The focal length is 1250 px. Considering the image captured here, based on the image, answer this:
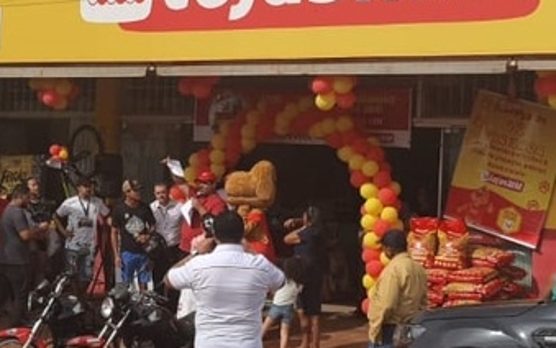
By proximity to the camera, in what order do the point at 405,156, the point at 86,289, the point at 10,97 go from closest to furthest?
the point at 86,289
the point at 405,156
the point at 10,97

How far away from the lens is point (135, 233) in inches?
532

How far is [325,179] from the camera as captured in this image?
16.2 meters

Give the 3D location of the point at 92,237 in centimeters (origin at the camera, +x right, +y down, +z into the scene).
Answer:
(-212, 72, 1429)

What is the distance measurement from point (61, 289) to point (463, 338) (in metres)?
3.97

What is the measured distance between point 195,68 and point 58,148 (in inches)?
98.4

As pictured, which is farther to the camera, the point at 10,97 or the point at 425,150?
the point at 10,97

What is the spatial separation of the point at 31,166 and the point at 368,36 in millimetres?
6654

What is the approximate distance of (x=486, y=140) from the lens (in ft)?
45.8

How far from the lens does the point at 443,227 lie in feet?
44.9

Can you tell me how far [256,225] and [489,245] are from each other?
257cm

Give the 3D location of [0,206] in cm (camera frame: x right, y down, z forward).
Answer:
(-342, 39, 1536)

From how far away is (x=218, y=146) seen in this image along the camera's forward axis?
15.3m

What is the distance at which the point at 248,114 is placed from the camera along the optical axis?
15237 mm

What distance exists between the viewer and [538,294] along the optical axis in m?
13.6

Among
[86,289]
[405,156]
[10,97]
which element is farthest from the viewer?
[10,97]

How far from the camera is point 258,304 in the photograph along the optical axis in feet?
24.6

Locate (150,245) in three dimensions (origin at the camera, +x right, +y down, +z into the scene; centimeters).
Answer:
(-140, 78, 1360)

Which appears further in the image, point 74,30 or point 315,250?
point 74,30

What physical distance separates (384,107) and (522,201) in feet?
6.89

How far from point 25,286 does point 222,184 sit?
2.82m

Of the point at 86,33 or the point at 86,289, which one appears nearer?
the point at 86,289

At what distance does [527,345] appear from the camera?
7.95m
